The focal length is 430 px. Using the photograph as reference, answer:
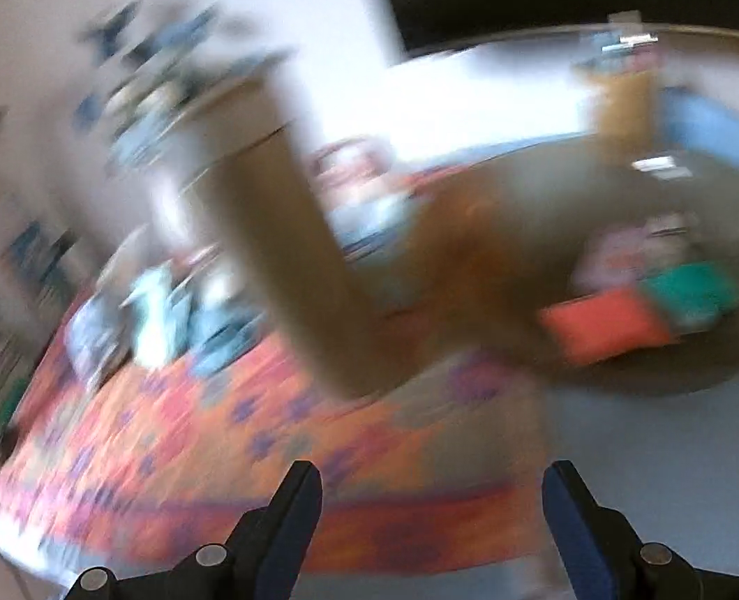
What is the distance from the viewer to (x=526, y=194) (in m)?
0.347

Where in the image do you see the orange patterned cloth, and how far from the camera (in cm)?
[201, 437], 30.8 cm

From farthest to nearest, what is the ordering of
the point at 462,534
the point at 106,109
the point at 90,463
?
the point at 106,109
the point at 90,463
the point at 462,534

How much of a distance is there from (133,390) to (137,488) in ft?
0.454

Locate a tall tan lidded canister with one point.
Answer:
(285, 255)

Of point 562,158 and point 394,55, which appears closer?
point 562,158

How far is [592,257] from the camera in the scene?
0.300 metres

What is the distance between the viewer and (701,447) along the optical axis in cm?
17.1

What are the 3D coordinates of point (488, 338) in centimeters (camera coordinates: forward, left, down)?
(27.7, -7.9, 2.5)

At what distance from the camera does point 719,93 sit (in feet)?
1.464

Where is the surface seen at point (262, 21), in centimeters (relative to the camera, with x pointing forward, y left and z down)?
(50.3, 16.2, -39.3)

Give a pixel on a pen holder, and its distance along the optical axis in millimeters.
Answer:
(626, 102), 355 millimeters

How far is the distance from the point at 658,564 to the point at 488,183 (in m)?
0.334

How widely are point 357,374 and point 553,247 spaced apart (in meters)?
0.188

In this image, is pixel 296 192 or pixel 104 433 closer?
pixel 296 192

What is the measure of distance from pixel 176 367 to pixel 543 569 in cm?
36.9

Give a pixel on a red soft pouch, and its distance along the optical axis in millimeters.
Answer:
(606, 321), 240 millimeters

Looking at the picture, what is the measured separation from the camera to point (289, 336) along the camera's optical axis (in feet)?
0.838

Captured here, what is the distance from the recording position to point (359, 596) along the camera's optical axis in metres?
0.178

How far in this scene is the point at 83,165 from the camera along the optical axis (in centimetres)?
66.2

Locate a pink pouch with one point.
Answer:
(616, 248)

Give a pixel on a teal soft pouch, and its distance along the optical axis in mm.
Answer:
(693, 290), 221 mm

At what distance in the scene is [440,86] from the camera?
0.538 meters
